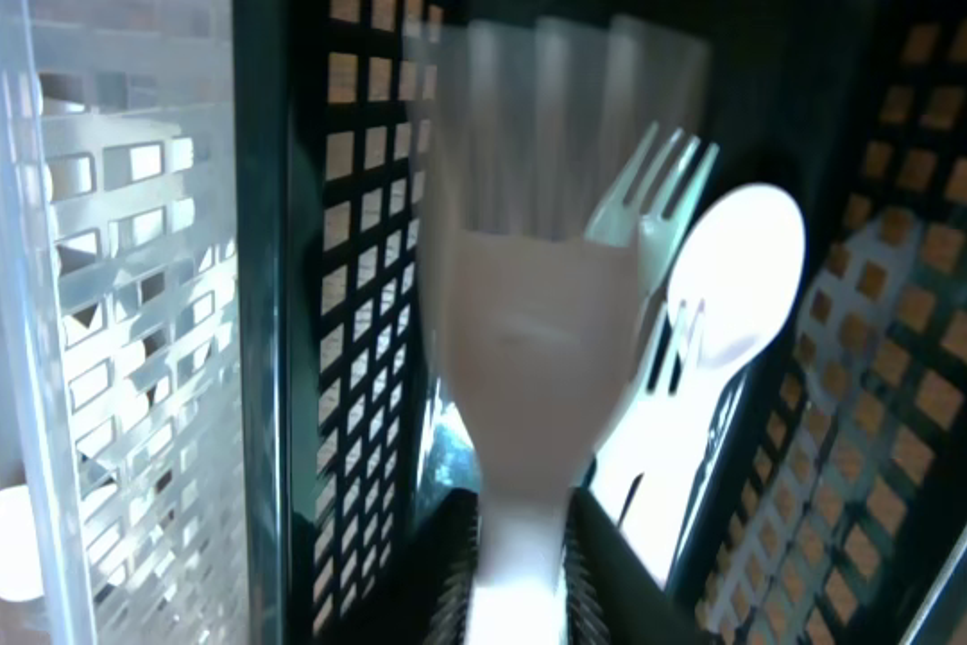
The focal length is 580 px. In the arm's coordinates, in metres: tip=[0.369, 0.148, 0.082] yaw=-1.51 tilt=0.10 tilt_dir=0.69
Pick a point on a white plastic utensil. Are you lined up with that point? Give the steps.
White plastic utensil: pixel (735, 275)
Where the gripper would land: (536, 339)
Gap right in the image ≈ 0.053 m
Gap up in the image ≈ 0.023 m
Image right, in the arm's axes = (cos(yaw), sin(yaw)) = (cos(-1.51), sin(-1.51)) = (0.061, -0.998)
Image up, in the arm's axes = (-sin(yaw), cos(yaw)) = (0.998, 0.061)
Move = gap right × image right + gap up × image up = 0.053 × (0.061, -0.998) + 0.023 × (0.998, 0.061) = (0.026, -0.051) m
Target = tip + move = (0.369, 0.148) + (0.026, -0.051) = (0.395, 0.097) m
Length of the move = √(0.026² + (-0.051)²) = 0.057 m
Lined up (within 0.02 m)? 0.057 ≥ 0.02, so no
